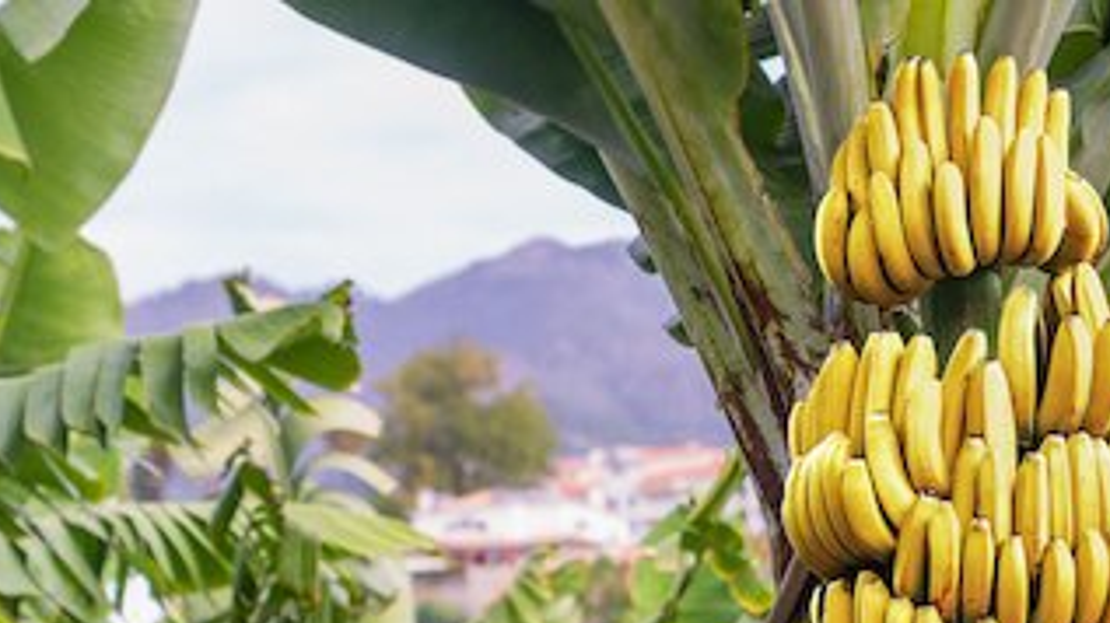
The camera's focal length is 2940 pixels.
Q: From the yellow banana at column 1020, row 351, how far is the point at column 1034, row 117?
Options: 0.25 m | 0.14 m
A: 0.25 m
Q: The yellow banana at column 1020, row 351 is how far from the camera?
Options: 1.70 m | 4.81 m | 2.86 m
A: 2.86 m
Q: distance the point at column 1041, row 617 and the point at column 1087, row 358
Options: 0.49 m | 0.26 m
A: 0.26 m
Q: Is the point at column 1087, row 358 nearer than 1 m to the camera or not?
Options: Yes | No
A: No
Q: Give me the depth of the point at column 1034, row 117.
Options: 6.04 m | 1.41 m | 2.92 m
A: 2.92 m
